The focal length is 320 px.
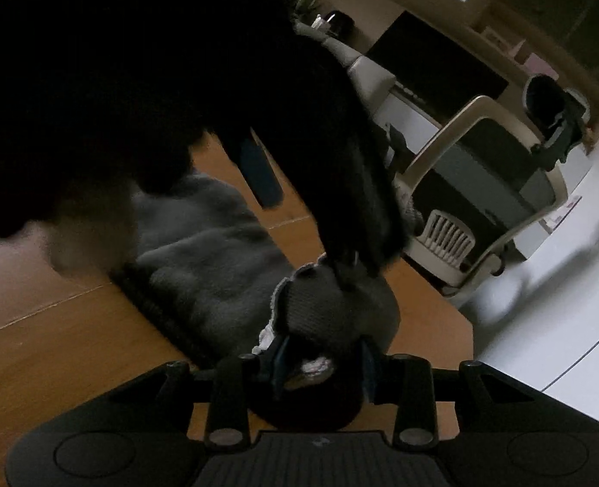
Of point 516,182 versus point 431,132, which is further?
point 431,132

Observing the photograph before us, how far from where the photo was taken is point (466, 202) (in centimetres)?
87.1

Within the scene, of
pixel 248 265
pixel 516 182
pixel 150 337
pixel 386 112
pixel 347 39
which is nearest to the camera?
pixel 150 337

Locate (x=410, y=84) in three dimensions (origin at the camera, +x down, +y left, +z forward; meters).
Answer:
(-0.858, -0.573, 1.497)

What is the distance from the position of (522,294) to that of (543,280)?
0.352 ft

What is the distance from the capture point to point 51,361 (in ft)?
0.36

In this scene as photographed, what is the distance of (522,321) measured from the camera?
0.86 meters

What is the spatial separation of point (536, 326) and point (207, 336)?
0.99m

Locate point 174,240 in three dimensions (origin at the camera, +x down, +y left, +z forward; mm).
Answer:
(-3, 87, 214)

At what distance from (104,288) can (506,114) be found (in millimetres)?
866

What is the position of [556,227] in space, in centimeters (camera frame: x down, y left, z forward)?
(-9.2, -109.3, 105.6)

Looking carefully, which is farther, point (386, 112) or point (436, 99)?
point (436, 99)

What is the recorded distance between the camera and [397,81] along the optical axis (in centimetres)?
151.6

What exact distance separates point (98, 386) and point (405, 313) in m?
0.30

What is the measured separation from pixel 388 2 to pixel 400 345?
198.3 centimetres

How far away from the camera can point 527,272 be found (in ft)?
3.48

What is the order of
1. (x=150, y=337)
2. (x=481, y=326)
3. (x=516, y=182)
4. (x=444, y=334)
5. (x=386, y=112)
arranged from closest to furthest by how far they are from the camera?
(x=150, y=337), (x=444, y=334), (x=516, y=182), (x=481, y=326), (x=386, y=112)

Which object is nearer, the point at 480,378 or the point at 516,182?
the point at 480,378

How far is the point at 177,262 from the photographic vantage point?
200mm

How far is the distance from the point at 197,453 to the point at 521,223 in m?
1.11

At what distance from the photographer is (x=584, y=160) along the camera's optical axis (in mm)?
1019

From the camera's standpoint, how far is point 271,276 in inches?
9.50

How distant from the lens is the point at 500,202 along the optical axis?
84.4 centimetres
